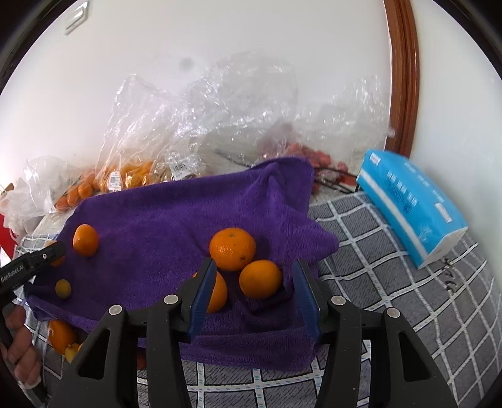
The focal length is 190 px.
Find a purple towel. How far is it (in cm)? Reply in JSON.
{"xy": [156, 233], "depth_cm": 21.6}
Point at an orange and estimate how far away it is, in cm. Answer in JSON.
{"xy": [232, 248], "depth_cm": 15.9}
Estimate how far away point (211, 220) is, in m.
0.23
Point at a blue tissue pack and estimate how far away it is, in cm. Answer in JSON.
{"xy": [419, 221], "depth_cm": 14.1}
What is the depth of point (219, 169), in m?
0.28
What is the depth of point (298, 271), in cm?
9.9
